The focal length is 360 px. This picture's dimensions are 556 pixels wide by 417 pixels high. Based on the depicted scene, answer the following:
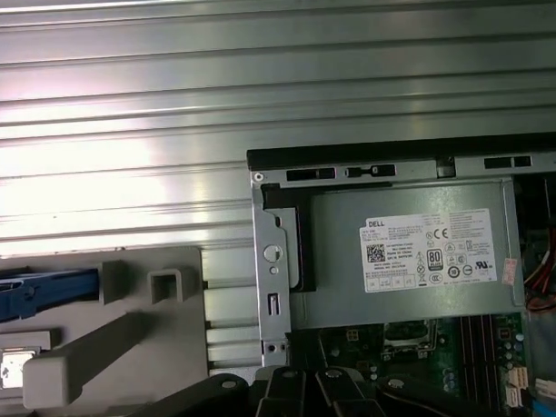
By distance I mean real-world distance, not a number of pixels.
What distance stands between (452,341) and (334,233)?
0.723 feet

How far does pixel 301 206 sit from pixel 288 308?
0.055 m

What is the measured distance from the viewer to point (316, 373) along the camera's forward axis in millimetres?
115

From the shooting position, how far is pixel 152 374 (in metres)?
0.346

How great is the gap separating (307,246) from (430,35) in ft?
1.016

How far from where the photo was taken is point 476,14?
38.0 centimetres

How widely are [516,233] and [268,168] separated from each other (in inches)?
5.89

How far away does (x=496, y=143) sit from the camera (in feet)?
0.654

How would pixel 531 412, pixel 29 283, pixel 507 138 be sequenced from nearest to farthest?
pixel 507 138
pixel 29 283
pixel 531 412

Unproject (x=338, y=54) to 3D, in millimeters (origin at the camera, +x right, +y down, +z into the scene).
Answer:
(63, -160, 375)

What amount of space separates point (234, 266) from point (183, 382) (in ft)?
0.402

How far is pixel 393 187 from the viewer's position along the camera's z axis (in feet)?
0.676

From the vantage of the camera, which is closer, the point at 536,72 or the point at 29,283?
the point at 29,283

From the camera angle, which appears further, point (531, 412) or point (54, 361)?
point (531, 412)

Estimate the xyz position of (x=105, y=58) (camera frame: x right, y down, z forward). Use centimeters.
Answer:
(-17.9, -15.5, 37.3)

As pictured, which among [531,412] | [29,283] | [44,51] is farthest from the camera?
[44,51]

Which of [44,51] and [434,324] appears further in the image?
[44,51]

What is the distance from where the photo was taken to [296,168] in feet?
0.651

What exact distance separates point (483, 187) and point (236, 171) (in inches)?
8.97

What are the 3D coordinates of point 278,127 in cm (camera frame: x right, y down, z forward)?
(0.0, -8.3, 36.9)

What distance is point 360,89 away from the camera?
373mm

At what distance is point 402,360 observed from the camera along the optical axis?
336mm

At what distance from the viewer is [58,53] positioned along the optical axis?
1.223ft
